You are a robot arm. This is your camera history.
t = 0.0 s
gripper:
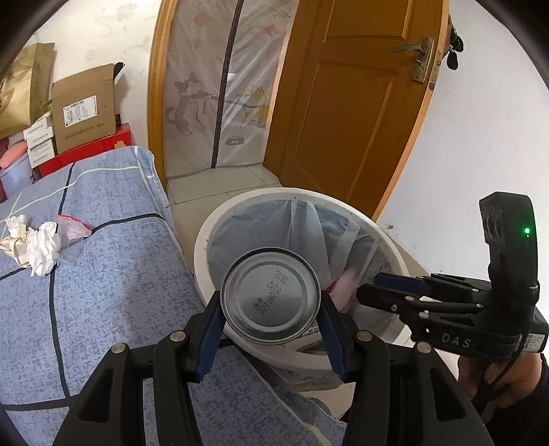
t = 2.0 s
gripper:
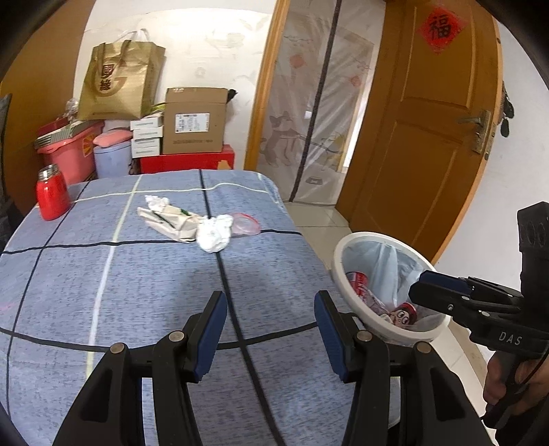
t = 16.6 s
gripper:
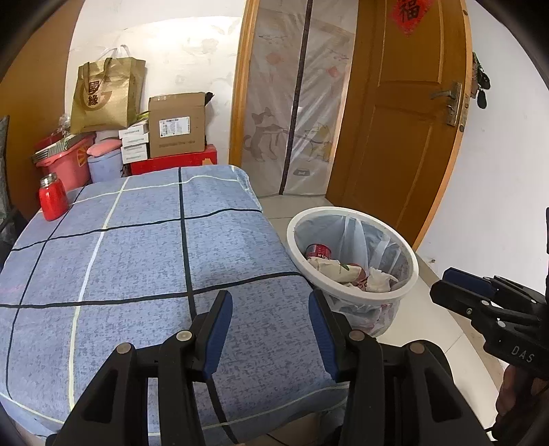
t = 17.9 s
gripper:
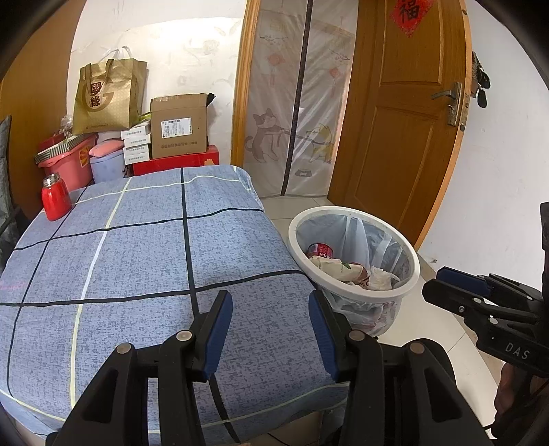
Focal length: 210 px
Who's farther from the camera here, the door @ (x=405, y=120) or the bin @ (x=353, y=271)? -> door
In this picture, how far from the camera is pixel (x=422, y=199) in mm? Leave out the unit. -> 663
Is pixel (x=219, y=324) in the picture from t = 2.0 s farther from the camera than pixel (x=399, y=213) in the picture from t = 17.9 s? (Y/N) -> N
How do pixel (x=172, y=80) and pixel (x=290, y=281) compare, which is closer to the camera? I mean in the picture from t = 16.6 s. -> pixel (x=290, y=281)
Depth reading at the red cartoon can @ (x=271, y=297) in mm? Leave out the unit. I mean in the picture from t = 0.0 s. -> 101
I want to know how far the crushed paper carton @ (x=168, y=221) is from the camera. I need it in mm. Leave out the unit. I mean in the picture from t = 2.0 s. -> 257
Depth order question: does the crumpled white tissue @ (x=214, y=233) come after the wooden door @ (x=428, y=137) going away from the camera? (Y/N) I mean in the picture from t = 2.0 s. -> N
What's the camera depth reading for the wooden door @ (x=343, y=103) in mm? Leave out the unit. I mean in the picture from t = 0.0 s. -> 708
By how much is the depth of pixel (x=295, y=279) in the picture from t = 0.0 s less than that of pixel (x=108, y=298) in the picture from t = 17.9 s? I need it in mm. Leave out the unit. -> 86
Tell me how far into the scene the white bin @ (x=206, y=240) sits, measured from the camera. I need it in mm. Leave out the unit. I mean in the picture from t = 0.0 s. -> 199
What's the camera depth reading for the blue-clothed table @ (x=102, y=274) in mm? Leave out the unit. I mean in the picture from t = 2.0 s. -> 199
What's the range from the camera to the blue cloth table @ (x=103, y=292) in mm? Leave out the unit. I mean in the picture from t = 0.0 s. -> 131
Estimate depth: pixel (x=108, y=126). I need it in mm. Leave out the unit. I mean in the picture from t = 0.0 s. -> 479
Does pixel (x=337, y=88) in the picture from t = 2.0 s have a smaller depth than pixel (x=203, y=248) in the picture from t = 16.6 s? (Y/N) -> N
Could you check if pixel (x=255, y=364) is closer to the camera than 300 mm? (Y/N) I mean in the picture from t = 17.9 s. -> Y
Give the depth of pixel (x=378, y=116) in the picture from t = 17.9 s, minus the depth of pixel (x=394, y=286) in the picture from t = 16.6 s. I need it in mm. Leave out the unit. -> 608
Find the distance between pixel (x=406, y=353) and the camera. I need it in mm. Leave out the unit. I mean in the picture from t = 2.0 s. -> 65
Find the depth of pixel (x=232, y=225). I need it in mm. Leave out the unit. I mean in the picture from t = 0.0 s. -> 255
